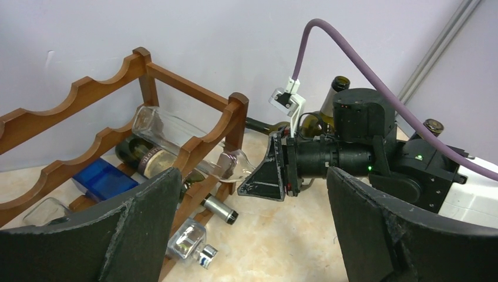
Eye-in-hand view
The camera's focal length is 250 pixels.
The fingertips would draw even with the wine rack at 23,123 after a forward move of 141 mm.
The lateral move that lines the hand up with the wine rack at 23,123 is 293 mm left.
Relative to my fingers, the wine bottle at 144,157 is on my left.
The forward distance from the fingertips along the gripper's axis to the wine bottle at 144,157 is 228 mm.
